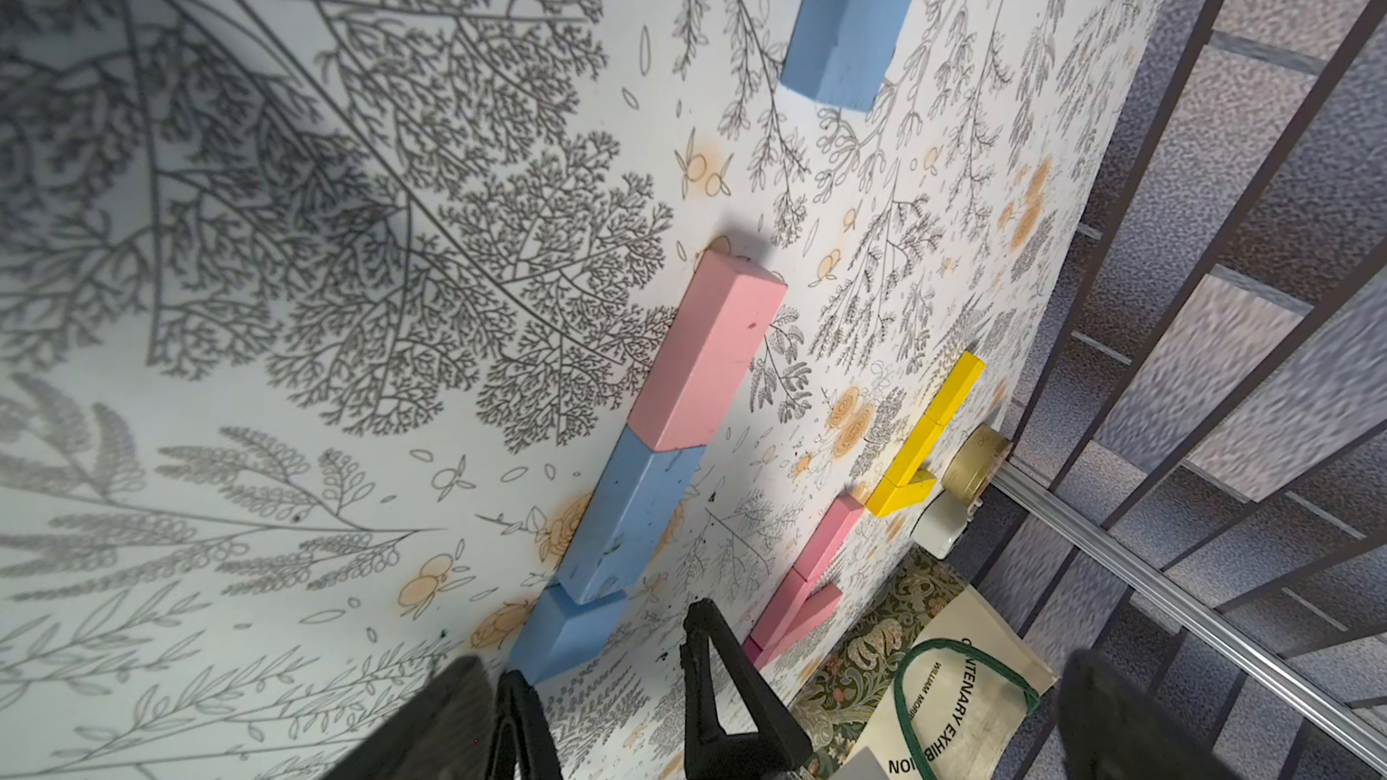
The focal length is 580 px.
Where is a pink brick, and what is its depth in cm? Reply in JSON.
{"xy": [733, 300], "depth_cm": 17.0}
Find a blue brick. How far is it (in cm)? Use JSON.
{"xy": [560, 641], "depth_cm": 19.6}
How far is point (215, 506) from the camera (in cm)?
10.8
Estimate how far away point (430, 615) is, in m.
0.17
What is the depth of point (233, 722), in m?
0.14
